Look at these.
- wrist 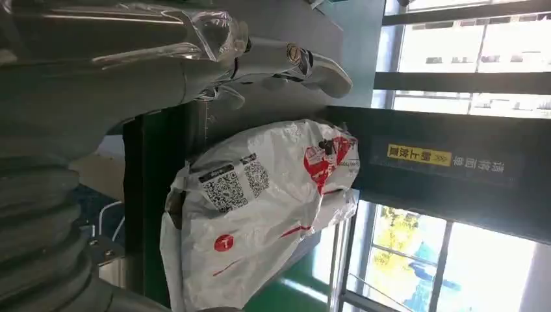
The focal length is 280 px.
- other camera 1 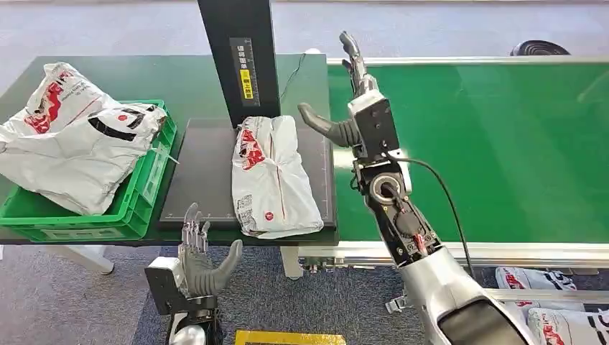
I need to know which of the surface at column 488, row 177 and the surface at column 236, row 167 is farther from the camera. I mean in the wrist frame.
The surface at column 488, row 177

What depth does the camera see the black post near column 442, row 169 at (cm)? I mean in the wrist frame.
~41.6 centimetres

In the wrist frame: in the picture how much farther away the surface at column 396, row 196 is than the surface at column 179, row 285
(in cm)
~18.9 centimetres

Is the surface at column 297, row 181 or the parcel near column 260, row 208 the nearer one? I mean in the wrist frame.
The parcel near column 260, row 208

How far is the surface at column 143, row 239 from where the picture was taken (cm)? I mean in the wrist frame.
~28.2 centimetres

